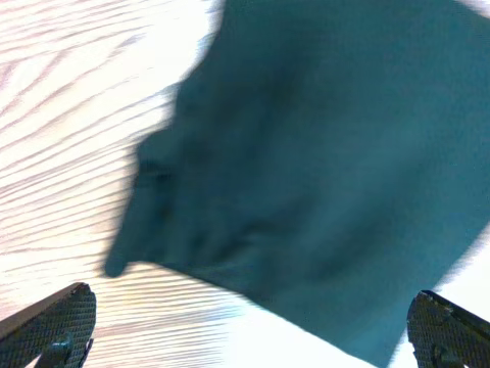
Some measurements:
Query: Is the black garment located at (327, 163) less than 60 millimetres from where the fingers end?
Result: no
